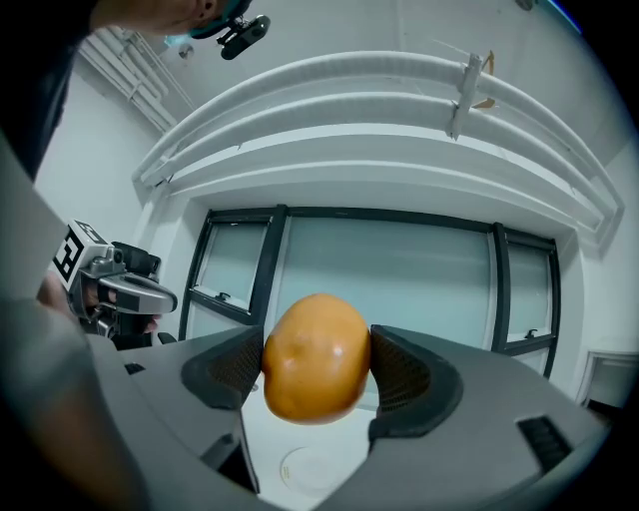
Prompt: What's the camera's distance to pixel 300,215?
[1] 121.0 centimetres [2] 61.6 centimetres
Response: [1]

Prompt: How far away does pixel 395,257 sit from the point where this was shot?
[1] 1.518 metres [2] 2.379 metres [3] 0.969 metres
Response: [3]

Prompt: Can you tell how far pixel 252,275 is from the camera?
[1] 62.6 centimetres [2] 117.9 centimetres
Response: [2]

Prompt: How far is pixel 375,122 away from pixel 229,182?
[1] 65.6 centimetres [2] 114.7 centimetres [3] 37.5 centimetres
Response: [2]

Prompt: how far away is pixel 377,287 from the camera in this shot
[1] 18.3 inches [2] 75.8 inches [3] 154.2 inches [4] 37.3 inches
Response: [4]

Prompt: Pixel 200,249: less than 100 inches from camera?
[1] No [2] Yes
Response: [2]

